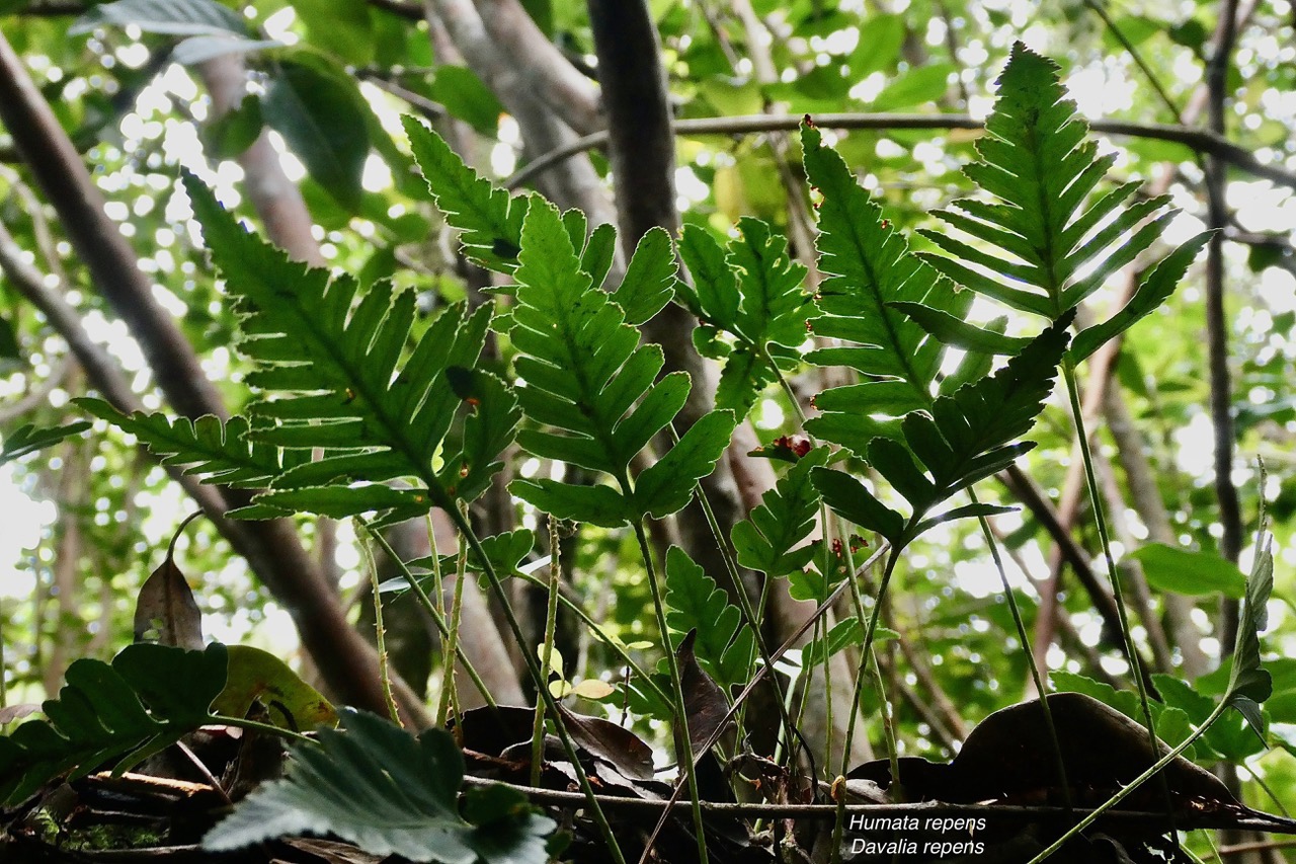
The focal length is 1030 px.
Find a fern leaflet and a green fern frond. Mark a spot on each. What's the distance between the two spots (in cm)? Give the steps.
Fern leaflet: at (597, 391), depth ≈ 22.5 cm
Green fern frond: at (356, 383), depth ≈ 21.2 cm
Gap in the image plane ≈ 4.9 cm
Depth gap = 22.5 - 21.2 = 1.3 cm
Distance = √(gap in the image plane² + depth gap²) = √(4.9² + 1.3²) = 5.1 cm
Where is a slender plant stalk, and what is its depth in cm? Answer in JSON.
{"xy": [1112, 566], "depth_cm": 23.6}
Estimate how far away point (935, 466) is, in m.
0.23
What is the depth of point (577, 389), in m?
0.22
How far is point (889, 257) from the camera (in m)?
0.25
